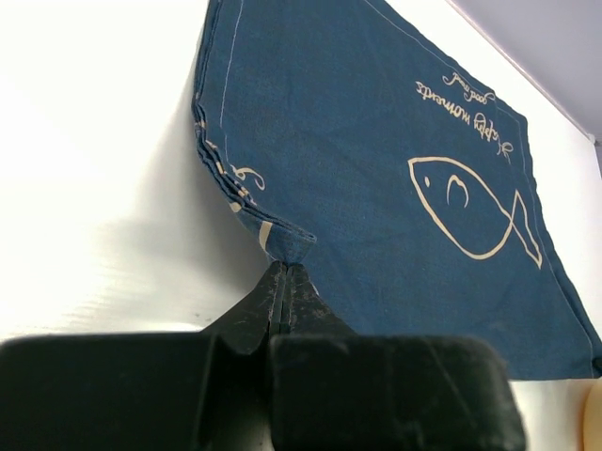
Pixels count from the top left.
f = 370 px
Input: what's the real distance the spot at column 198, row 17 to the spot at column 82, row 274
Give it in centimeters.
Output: approximately 18.5 centimeters
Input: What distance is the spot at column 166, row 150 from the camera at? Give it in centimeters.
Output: approximately 21.1 centimeters
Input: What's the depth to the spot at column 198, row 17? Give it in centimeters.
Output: approximately 24.8 centimeters
